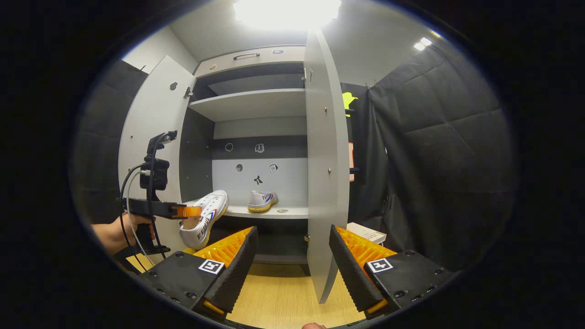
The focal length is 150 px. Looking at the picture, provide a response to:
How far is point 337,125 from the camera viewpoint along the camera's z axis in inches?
6.06

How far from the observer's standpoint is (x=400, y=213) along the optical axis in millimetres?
735

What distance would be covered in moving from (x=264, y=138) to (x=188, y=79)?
49.2 cm

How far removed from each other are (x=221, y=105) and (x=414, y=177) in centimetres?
106.8

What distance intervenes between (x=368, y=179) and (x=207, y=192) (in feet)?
3.328

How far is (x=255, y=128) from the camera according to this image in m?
0.676

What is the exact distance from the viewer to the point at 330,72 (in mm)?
157

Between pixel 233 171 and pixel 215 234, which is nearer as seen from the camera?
pixel 215 234

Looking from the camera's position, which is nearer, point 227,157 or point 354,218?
point 227,157

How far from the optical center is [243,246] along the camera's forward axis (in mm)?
98

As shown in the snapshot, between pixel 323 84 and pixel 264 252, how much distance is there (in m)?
0.563

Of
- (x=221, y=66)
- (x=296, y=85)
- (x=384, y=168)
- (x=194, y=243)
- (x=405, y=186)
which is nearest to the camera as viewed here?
(x=194, y=243)

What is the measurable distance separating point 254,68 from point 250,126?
326 millimetres

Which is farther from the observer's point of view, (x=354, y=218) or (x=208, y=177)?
(x=354, y=218)

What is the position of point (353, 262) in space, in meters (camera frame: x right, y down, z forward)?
(0.041, 0.073, 0.073)

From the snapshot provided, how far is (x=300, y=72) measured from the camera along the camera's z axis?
48.8 cm

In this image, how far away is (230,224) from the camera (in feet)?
1.983

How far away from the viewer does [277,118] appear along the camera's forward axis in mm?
677

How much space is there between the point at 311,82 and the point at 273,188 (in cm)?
53.4

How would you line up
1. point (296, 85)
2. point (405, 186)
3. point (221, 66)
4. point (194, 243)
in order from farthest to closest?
point (405, 186) → point (296, 85) → point (221, 66) → point (194, 243)

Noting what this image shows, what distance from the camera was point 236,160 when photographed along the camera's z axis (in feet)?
2.216

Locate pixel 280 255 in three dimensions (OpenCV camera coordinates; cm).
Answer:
(-4.4, 34.1, 41.5)

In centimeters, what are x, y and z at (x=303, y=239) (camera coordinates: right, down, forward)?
(4.4, 33.4, 53.6)
